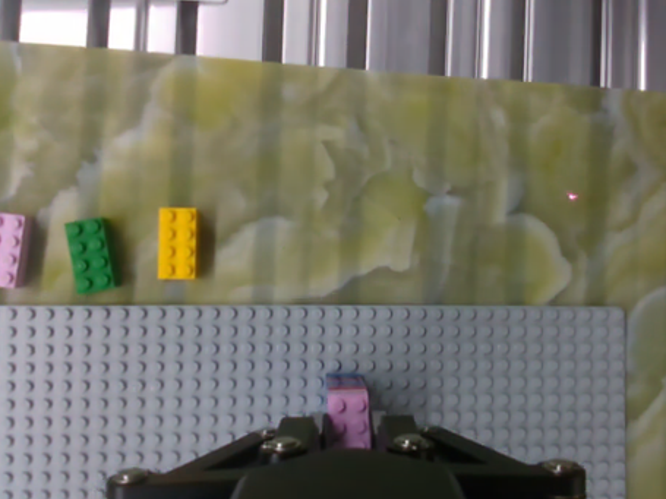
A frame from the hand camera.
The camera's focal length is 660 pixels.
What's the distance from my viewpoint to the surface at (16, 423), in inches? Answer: roughly 11.8 in
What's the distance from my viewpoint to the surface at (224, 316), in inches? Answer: roughly 12.0 in
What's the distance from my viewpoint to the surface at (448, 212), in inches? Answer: roughly 12.3 in
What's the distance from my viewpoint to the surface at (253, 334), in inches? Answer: roughly 12.0 in
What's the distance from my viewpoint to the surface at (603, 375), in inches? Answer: roughly 12.3 in
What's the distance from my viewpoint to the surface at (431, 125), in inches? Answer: roughly 12.4 in
